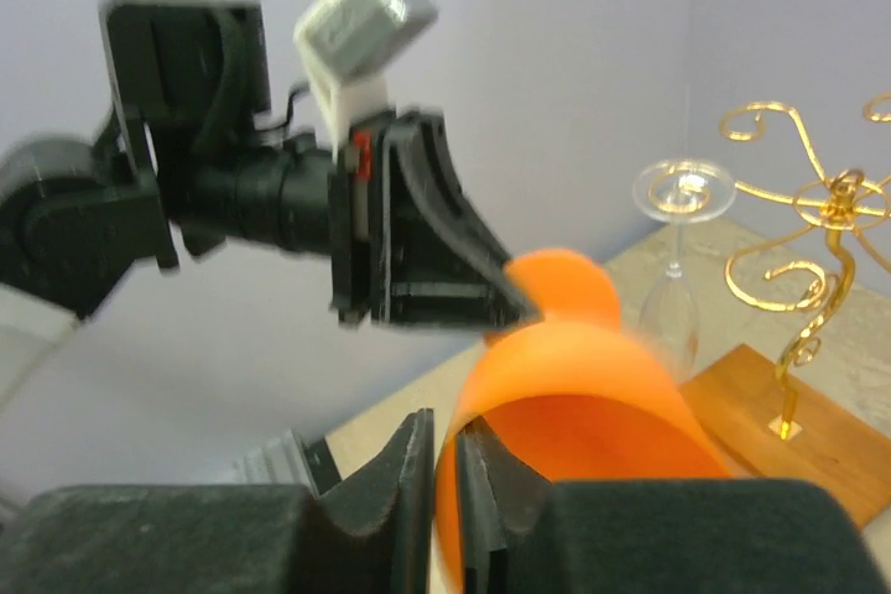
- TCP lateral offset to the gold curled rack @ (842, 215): Right: 275 mm.
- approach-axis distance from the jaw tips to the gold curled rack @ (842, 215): 226 mm.
